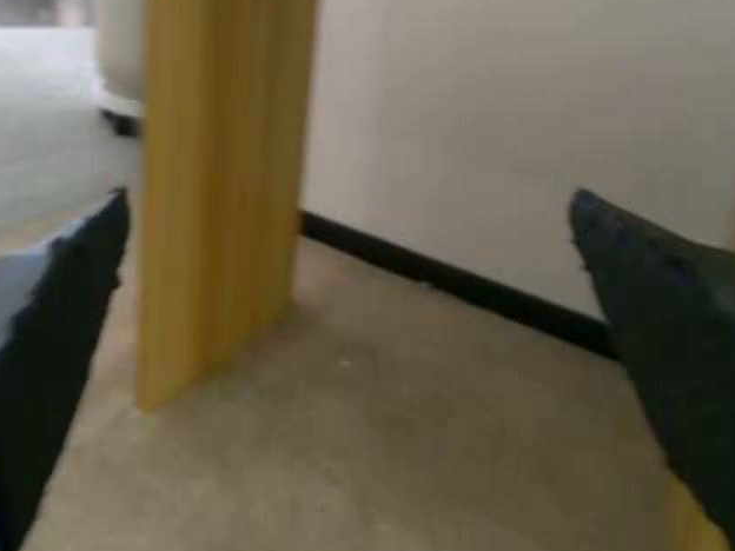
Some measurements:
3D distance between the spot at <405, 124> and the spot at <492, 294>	29.3 cm.
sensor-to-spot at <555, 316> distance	105.9 cm.
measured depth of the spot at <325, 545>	60.0 cm.
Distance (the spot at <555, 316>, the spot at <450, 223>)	22.2 cm.
